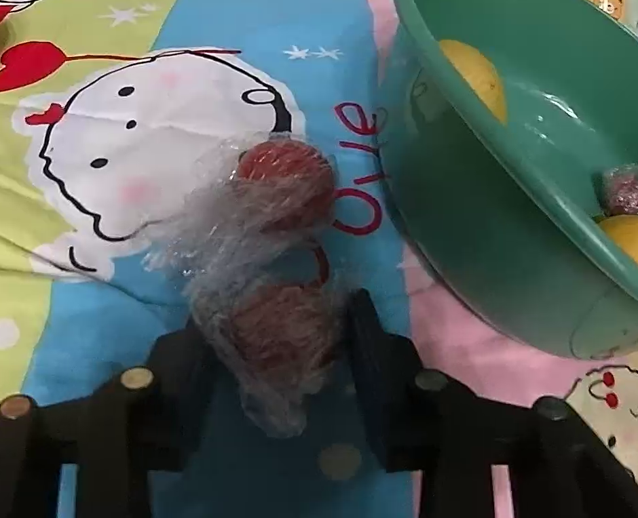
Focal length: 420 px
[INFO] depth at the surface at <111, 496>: 5 cm.
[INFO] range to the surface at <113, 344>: 11 cm.
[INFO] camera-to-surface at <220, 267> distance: 12 cm.
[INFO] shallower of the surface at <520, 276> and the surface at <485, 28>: The surface at <520, 276>.
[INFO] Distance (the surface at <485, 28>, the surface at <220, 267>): 19 cm.
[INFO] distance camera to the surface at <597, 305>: 9 cm.
